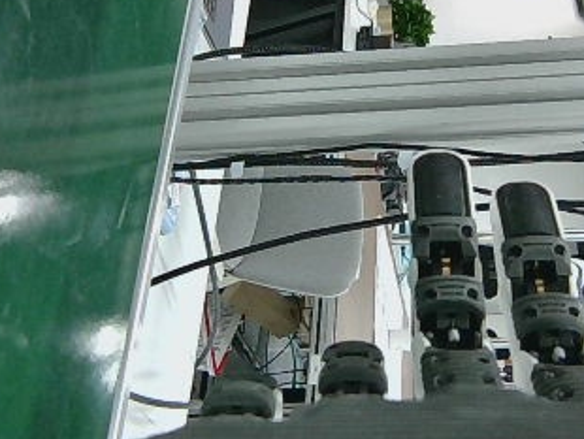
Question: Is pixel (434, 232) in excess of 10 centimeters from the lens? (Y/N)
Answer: Y

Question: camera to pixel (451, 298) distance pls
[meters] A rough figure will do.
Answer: roughly 0.21 meters

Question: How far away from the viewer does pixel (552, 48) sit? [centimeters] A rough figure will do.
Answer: roughly 51 centimeters

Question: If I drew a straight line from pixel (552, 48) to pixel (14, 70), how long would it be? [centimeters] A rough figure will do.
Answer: roughly 36 centimeters

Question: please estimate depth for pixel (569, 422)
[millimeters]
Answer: roughly 98 millimeters

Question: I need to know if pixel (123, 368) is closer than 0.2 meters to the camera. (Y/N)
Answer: N

